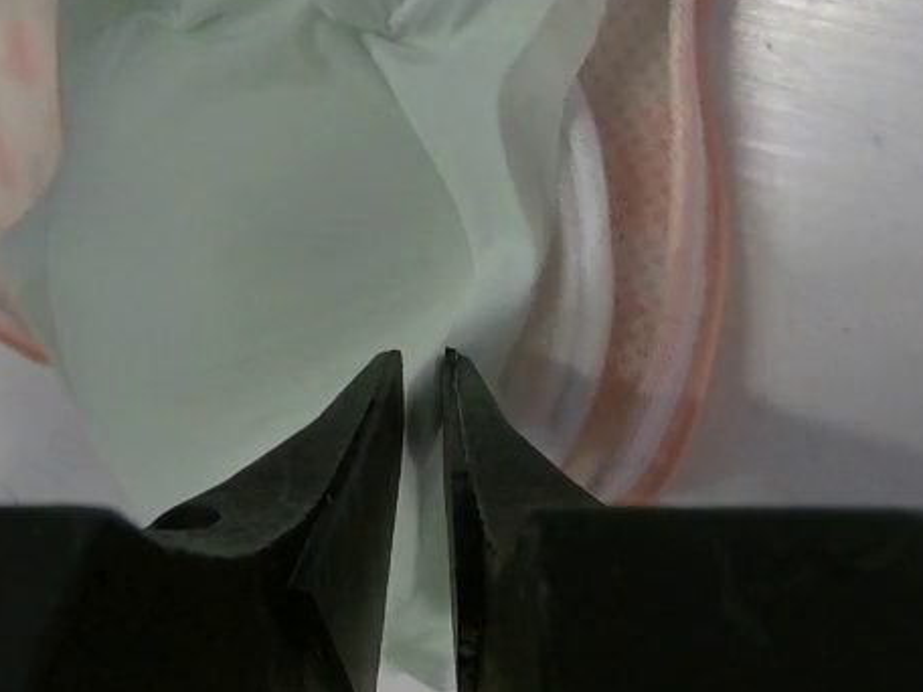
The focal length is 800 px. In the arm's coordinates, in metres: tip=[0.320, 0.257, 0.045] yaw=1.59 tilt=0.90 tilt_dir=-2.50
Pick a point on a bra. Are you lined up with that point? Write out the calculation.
Bra: at (252, 199)
Going straight down, the gripper lands at: (515, 337)
Error right in the image ≈ -0.058 m
Error up in the image ≈ 0.029 m
Image right, in the arm's axes = (cos(yaw), sin(yaw)) = (cos(1.59), sin(1.59)) = (-0.019, 1.000)
Image up, in the arm's axes = (-sin(yaw), cos(yaw)) = (-1.000, -0.019)
Move = error right × image right + error up × image up = -0.058 × (-0.019, 1.000) + 0.029 × (-1.000, -0.019) = (-0.028, -0.059) m
Target = tip + move = (0.320, 0.257) + (-0.028, -0.059) = (0.292, 0.198) m
Distance to move = √((-0.028)² + (-0.059)²) = 0.065 m
Lined up (within 0.02 m)? 0.065 ≥ 0.02, so no
